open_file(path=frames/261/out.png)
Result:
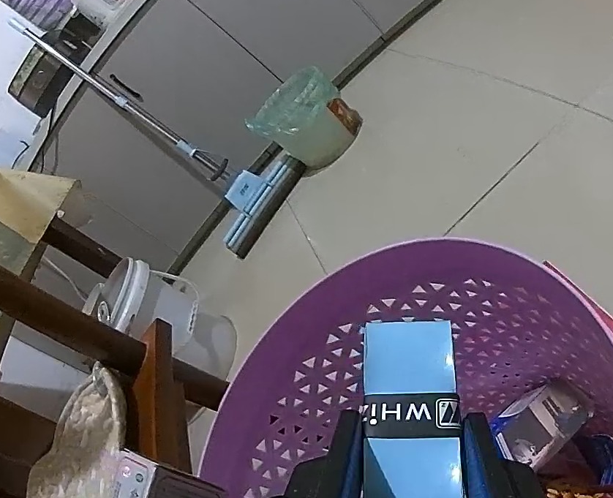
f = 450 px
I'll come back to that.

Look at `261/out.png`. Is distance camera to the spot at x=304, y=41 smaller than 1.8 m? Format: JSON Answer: {"value": true}
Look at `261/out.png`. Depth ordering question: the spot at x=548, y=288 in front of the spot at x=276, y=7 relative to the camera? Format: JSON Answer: {"value": true}
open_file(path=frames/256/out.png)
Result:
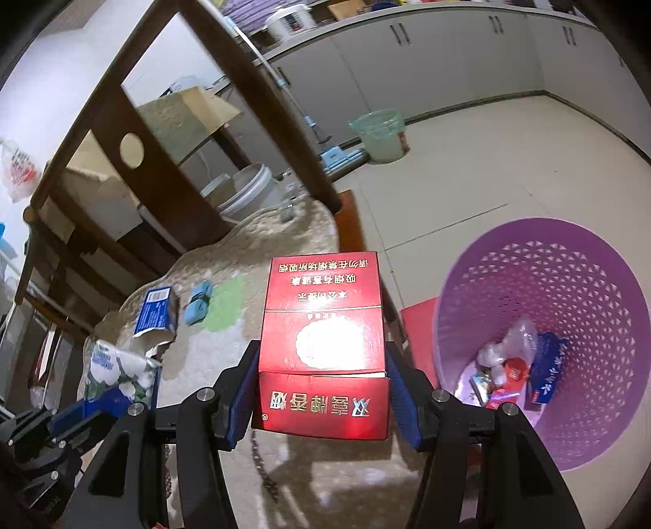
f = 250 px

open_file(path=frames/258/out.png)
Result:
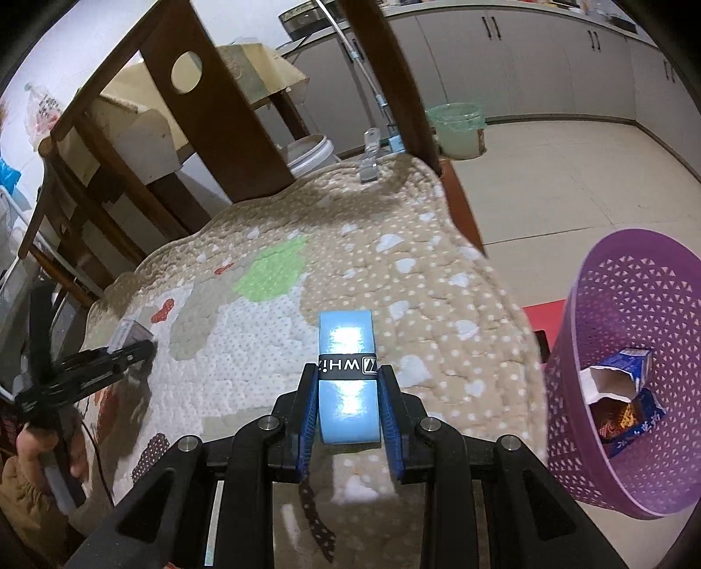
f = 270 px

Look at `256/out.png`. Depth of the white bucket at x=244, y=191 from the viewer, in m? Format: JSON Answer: {"value_m": 0.82}
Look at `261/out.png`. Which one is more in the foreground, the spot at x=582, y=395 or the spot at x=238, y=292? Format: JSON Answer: {"value": "spot at x=582, y=395"}
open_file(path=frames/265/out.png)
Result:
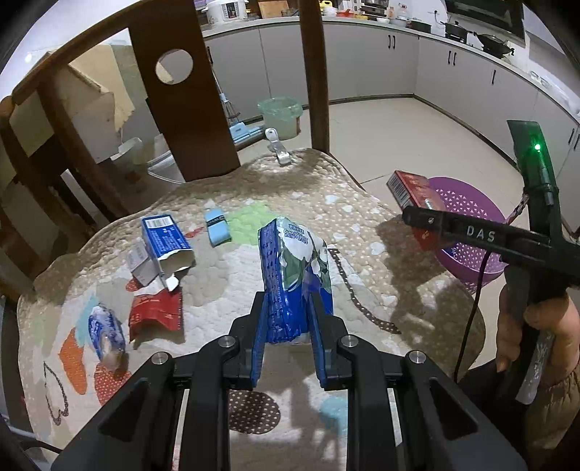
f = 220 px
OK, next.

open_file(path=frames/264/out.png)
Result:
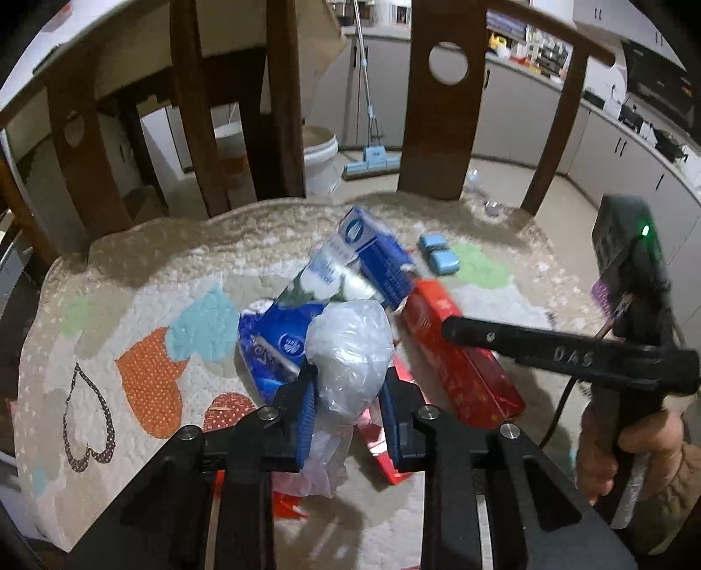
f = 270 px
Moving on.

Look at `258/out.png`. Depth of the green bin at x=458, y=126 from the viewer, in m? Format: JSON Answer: {"value_m": 0.85}
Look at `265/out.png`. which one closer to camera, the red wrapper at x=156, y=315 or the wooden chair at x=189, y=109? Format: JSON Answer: {"value": "red wrapper"}
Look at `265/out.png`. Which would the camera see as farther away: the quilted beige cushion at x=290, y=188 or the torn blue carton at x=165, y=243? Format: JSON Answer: {"value": "quilted beige cushion"}
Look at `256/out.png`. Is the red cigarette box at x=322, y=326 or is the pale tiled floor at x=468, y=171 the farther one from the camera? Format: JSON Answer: {"value": "pale tiled floor"}
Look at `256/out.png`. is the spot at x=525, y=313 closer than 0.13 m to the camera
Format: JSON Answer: {"value": false}
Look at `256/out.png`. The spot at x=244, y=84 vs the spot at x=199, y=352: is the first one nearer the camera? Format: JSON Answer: {"value": true}
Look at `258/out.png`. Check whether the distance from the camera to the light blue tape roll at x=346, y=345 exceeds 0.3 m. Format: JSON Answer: {"value": false}
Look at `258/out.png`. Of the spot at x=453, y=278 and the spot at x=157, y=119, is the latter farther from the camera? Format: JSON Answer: {"value": true}
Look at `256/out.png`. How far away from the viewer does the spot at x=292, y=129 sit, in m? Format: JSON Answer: {"value_m": 0.22}
